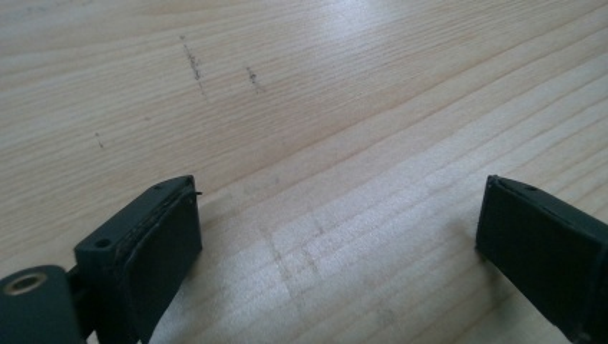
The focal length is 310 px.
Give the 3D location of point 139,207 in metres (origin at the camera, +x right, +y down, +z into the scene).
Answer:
(-0.036, 0.008, 0.069)

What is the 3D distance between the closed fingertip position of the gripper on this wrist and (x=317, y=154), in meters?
0.01

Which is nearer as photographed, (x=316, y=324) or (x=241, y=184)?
(x=316, y=324)

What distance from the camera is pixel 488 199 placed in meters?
0.08

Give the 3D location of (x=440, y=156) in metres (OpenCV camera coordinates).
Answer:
(0.050, -0.006, 0.113)

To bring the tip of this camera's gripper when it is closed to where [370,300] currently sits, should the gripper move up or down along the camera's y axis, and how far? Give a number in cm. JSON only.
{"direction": "down", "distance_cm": 3.0}

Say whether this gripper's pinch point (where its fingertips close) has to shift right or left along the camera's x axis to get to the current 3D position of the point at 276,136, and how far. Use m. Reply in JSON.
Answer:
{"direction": "left", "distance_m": 0.020}

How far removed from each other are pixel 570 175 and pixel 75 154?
17.9 centimetres

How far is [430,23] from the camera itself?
14.6cm

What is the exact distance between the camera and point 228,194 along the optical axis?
10.7 centimetres

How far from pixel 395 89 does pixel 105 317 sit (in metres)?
0.12

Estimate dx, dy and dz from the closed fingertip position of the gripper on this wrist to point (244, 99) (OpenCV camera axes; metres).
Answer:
(-0.034, -0.037, 0.012)

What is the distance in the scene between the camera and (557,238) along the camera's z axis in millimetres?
64

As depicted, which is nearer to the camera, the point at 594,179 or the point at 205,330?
the point at 205,330

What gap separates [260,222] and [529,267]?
0.07m

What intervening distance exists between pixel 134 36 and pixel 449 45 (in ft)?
0.47

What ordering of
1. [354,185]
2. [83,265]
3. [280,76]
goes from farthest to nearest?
[280,76]
[354,185]
[83,265]

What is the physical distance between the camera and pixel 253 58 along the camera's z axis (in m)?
0.14

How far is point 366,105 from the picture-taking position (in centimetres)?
12.4

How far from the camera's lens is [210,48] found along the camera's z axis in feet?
0.46

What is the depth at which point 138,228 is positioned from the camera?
6.3 centimetres

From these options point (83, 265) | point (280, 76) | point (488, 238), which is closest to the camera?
point (83, 265)

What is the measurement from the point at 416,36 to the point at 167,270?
138 mm

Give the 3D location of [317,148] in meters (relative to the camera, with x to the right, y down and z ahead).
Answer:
(0.005, -0.009, 0.115)

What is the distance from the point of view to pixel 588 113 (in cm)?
12.1

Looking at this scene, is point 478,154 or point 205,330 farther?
point 478,154

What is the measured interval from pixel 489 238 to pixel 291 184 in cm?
6.2
